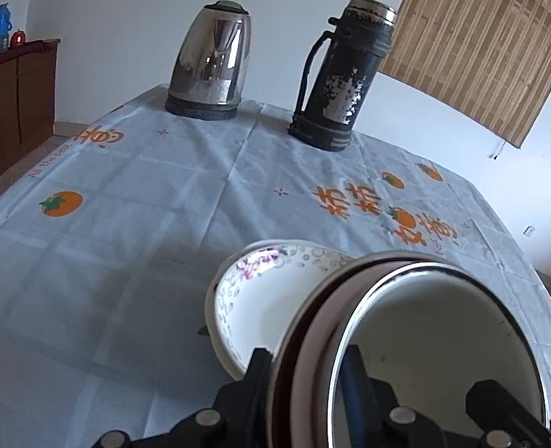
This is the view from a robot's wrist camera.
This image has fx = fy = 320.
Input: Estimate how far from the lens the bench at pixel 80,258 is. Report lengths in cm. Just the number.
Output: 26.9
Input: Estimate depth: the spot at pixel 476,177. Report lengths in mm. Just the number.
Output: 1940
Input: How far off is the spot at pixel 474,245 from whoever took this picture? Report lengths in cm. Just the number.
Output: 52.5
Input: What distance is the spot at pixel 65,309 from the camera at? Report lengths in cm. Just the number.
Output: 22.2
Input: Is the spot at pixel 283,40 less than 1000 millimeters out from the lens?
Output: No.
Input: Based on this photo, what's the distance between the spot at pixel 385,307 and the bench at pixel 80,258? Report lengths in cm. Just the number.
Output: 28.0
